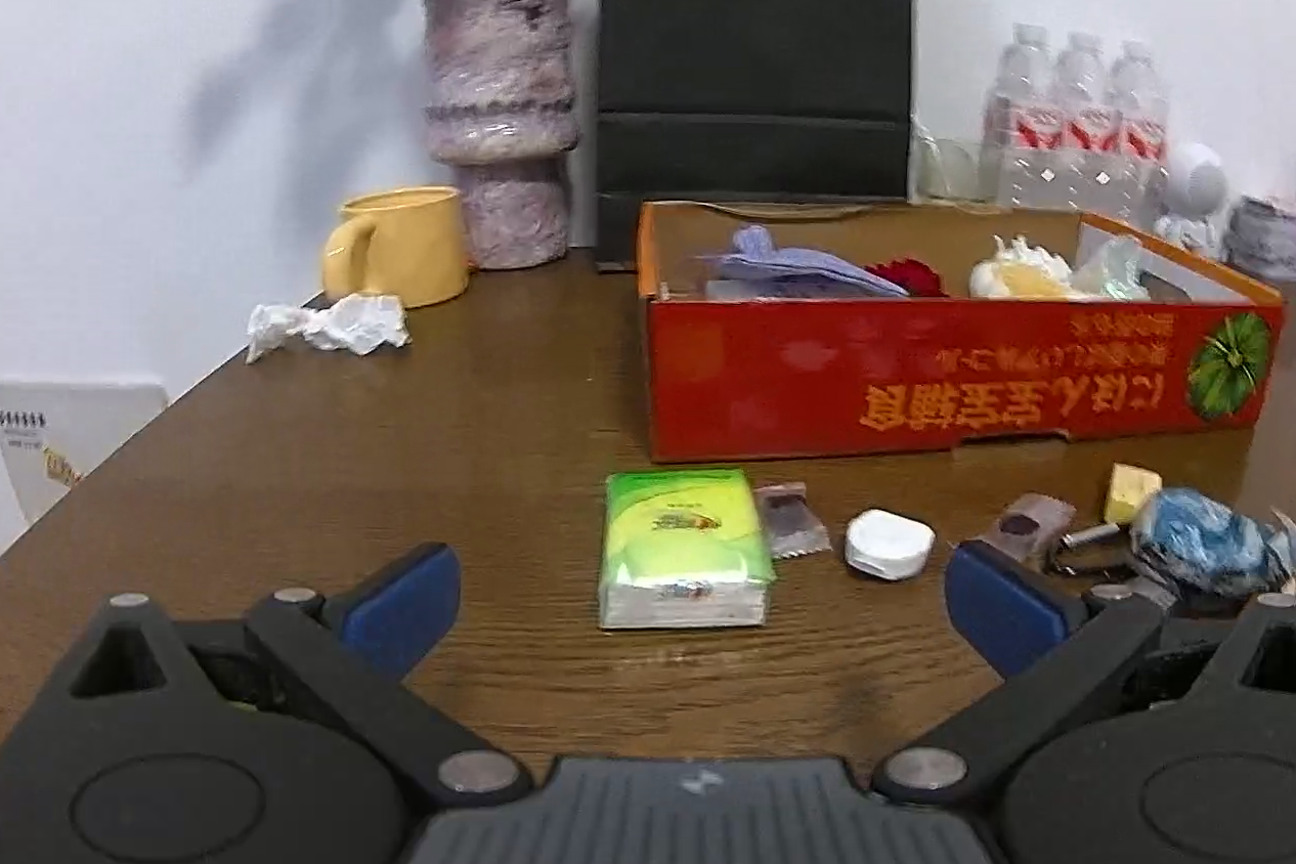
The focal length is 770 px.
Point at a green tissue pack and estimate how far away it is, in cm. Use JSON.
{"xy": [684, 558], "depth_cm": 22.2}
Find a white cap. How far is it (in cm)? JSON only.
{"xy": [890, 544], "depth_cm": 24.0}
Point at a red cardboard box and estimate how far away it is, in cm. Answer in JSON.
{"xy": [956, 372], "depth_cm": 30.5}
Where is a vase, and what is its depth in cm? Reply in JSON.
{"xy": [503, 123], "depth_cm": 56.6}
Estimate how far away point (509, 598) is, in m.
0.23
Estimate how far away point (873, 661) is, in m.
0.20
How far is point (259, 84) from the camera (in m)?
0.66
